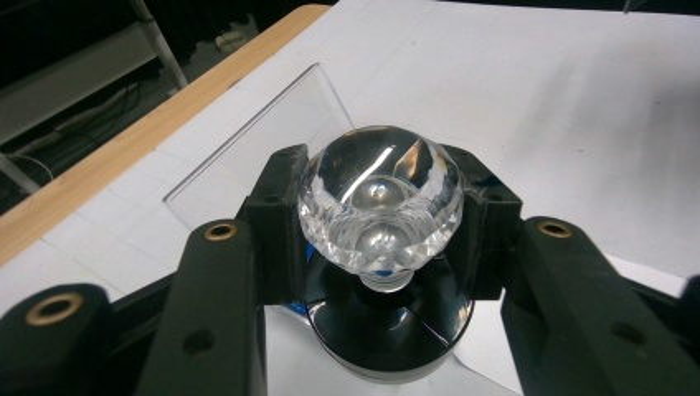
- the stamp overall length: 7 cm
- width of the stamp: 4 cm
